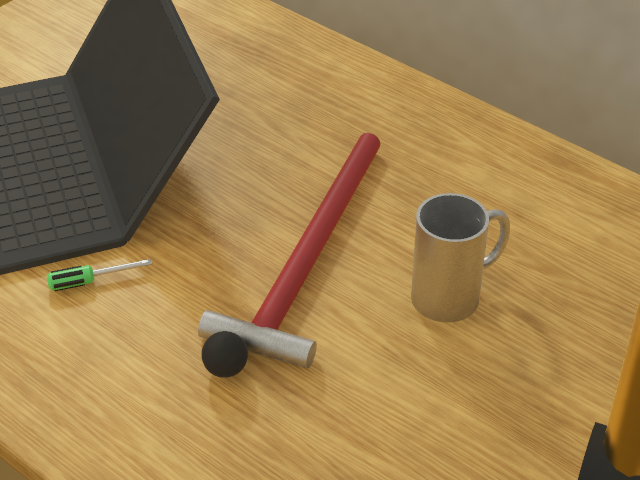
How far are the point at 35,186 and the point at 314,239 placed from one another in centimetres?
31.4

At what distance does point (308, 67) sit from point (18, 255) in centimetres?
44.7

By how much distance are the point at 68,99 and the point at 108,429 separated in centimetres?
48.3

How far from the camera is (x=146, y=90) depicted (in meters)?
1.310

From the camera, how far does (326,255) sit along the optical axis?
4.186 feet

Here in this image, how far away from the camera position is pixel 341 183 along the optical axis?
1.319 metres

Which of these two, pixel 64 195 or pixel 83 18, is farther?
pixel 83 18

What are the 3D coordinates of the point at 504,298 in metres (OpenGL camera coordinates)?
(0.182, -0.058, -1.231)

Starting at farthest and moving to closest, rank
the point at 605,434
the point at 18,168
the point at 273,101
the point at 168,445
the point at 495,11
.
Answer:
1. the point at 495,11
2. the point at 273,101
3. the point at 18,168
4. the point at 168,445
5. the point at 605,434

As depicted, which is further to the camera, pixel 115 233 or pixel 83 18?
pixel 83 18

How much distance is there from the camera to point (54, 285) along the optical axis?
122.7cm

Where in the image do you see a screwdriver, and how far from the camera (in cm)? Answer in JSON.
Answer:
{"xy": [85, 274], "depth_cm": 123.3}

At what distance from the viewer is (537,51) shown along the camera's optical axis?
1689mm

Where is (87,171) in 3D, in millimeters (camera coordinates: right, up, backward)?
(-252, 74, -1354)

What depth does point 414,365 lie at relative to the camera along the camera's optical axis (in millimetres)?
1168

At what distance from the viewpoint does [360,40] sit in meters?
1.912

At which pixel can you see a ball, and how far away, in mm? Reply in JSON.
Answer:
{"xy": [224, 354], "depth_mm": 1128}

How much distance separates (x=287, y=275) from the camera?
47.99 inches

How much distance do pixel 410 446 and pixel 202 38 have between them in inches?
26.48
